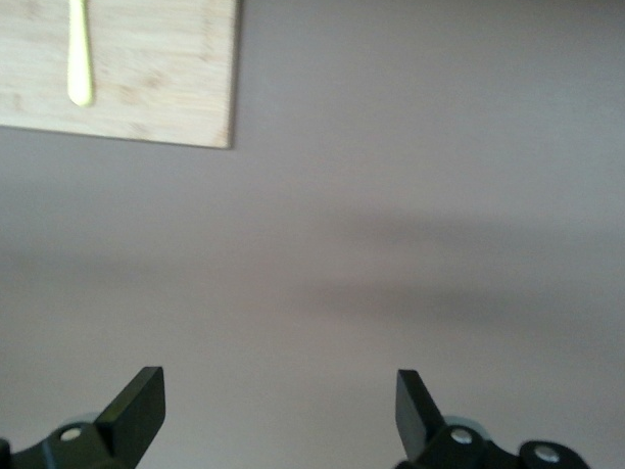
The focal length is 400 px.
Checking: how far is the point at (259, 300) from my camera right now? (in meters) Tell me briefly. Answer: Its depth is about 0.483 m.
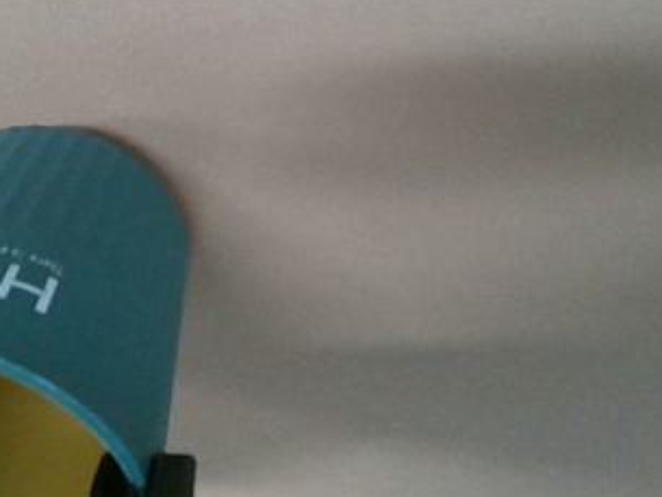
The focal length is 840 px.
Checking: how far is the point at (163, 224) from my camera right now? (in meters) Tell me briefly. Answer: Its depth is about 0.207 m.
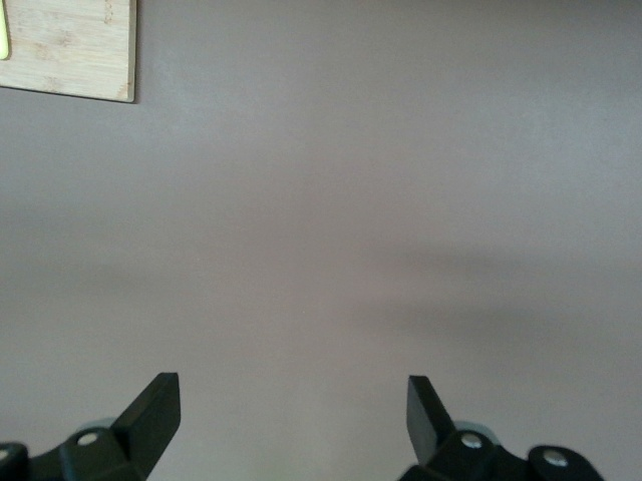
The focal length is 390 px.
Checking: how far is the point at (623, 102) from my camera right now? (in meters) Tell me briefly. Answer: Its depth is about 0.497 m.
